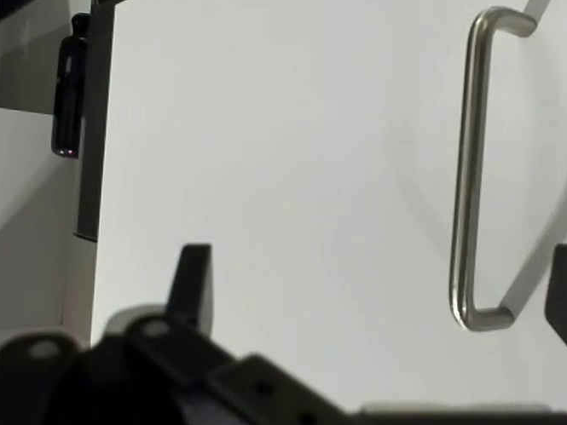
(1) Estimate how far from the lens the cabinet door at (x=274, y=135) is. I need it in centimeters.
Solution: 33.9 centimeters
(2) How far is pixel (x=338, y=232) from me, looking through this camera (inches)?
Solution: 11.8 inches
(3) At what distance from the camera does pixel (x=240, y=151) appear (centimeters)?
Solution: 36.1 centimeters
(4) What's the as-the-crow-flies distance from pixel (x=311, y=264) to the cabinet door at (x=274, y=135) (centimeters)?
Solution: 7.5 centimeters
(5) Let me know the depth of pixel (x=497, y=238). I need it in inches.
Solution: 9.4 inches
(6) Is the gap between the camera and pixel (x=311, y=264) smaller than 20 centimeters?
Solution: no
